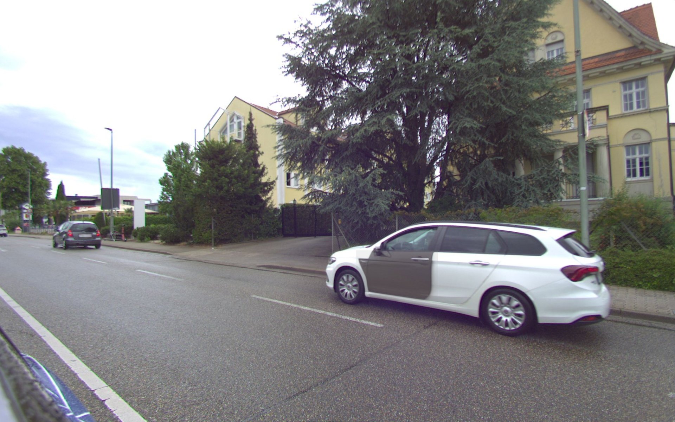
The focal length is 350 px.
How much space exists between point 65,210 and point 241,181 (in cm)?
3431

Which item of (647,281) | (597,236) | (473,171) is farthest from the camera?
(473,171)

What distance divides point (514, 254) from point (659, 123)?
18923 millimetres

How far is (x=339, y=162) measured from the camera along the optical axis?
514 inches

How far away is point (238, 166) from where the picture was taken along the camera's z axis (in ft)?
74.1

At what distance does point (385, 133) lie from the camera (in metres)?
12.4

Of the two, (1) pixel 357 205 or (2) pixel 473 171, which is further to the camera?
(2) pixel 473 171

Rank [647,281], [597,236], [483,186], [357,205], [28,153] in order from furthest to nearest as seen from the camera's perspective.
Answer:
[28,153], [483,186], [357,205], [597,236], [647,281]

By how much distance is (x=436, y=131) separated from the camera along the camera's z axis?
11.7m

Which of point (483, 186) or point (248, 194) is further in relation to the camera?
point (248, 194)

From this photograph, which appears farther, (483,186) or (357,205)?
(483,186)

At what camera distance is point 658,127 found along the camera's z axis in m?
17.0

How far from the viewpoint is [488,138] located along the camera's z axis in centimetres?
1253

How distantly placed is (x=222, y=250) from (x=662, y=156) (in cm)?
2200

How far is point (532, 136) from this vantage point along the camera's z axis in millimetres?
12102

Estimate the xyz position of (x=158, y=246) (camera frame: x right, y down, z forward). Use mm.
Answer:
(-10490, 2160, 21098)

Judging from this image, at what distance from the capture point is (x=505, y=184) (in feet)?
41.6

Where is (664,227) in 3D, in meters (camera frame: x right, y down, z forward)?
(7.23, 0.37, 7.62)

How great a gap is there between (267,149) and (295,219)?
45.9 ft

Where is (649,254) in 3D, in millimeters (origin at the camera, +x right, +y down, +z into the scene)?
(3465, 474, 3832)

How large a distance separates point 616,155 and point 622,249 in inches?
720

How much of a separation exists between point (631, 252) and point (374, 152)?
1442 centimetres

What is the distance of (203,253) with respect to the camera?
16.9 metres
